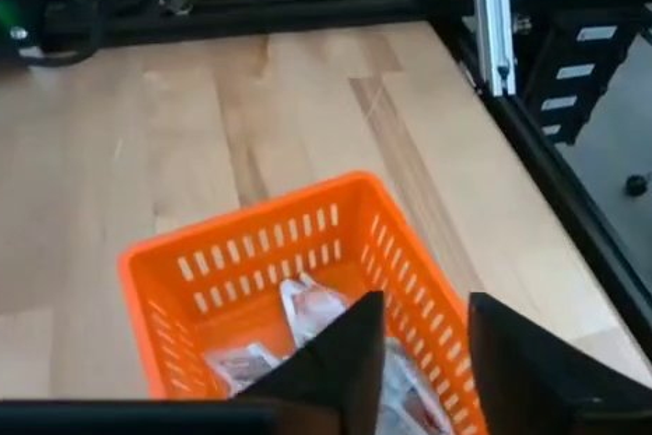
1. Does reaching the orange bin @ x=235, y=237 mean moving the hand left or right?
Left.
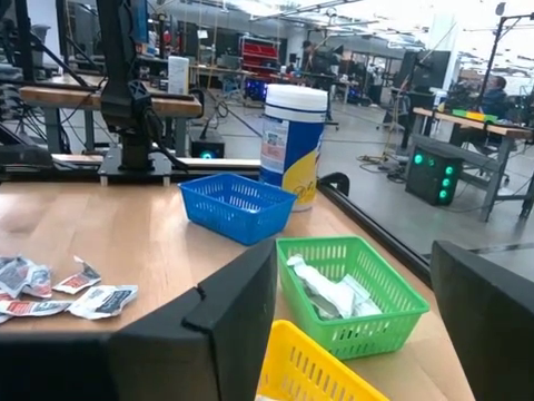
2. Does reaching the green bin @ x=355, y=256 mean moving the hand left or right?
Right.
